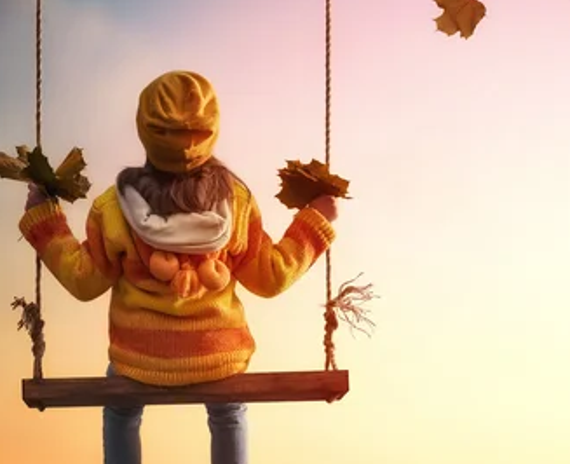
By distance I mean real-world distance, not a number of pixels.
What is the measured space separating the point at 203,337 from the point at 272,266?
0.31 meters

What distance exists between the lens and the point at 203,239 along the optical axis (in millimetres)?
4696

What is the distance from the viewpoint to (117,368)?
186 inches

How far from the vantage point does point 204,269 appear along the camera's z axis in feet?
15.5

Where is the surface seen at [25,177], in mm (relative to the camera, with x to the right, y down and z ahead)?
(-741, -157, 4821)

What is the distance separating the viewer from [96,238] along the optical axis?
482cm

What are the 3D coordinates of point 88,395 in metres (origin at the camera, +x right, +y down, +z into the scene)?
(-0.54, 0.45, 4.64)

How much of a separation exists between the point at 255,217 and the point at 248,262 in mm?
139

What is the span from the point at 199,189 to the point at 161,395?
0.59m

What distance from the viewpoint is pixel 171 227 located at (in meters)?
4.69

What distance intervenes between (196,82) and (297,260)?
1.92ft

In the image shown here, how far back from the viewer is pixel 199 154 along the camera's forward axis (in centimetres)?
476

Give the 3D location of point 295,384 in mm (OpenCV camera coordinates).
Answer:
(28, 415, 4542)

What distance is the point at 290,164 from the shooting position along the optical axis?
483cm

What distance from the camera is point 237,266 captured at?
16.0 ft

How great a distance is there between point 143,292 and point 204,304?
0.60ft

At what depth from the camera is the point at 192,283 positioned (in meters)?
4.72

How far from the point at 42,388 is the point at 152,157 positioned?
2.36ft
